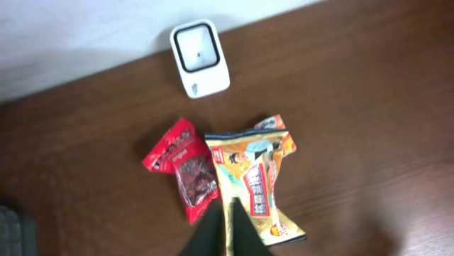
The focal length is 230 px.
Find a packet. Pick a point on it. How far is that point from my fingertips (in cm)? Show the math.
Where the fingertips would meet: at (225, 210), depth ≈ 9.5 cm
Packet: at (179, 156), depth ≈ 40.9 cm
Forward = object depth - fingertip depth = 40.9 - 9.5 = 31.4 cm
Right of the fingertips ≈ -8.5 cm
Down from the fingertips ≈ 1.6 cm
Distance = √(forward² + right² + down²) = √(31.4² + (-8.5)² + 1.6²) = 32.6 cm
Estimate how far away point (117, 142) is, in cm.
46.9
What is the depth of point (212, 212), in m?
0.09
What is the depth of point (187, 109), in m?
0.48
